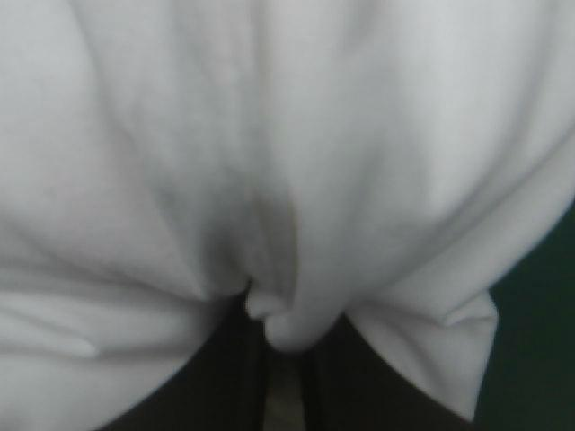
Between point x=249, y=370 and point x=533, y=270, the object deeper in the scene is point x=533, y=270.
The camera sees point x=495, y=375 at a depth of 14.4 cm.
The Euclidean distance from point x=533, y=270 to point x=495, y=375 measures 3.6 cm.
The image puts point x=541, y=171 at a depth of 12.3 cm.
